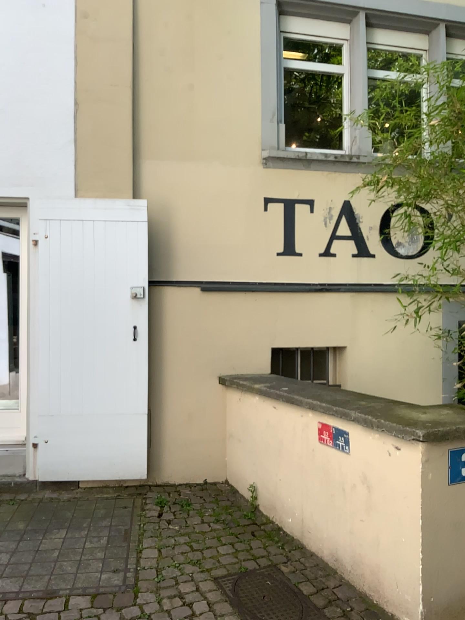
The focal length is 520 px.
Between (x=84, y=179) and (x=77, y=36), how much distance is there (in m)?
1.09

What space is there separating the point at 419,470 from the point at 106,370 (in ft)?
7.68

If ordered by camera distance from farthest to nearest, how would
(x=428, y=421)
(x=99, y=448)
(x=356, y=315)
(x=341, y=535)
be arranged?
1. (x=356, y=315)
2. (x=99, y=448)
3. (x=341, y=535)
4. (x=428, y=421)

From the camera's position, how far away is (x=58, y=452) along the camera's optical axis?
377 cm

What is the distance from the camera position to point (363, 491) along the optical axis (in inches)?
101

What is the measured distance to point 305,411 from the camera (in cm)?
302

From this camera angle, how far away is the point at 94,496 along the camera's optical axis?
12.2ft

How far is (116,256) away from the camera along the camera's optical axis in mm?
3809

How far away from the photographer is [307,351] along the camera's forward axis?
4.28 meters

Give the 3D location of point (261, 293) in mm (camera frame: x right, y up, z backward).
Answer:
(228, 123, -4199)

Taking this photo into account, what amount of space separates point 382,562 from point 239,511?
1297 mm

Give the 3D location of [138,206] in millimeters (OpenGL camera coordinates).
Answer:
(-708, 760, -3836)

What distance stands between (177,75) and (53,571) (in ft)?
11.8

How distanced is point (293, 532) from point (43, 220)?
8.99ft

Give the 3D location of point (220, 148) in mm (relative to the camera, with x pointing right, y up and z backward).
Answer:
(-107, 1316, -4238)

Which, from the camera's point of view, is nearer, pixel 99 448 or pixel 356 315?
pixel 99 448

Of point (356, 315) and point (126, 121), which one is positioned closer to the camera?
point (126, 121)

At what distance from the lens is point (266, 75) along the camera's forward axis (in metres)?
4.39

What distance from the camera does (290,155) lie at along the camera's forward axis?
4.35 m

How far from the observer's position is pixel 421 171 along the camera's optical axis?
9.86 ft

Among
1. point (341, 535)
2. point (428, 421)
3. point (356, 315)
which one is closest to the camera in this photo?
point (428, 421)

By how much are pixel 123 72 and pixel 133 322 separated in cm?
193

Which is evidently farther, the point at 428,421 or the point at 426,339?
the point at 426,339
